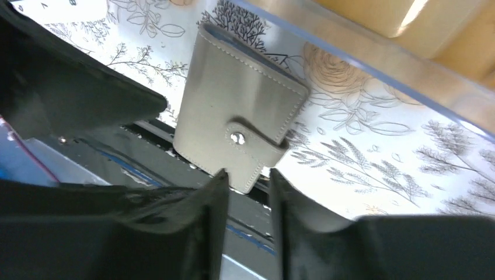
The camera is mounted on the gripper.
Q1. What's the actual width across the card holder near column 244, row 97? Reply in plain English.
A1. Somewhere near 83 mm.

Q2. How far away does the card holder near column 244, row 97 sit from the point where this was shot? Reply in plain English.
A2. That's 158 mm.

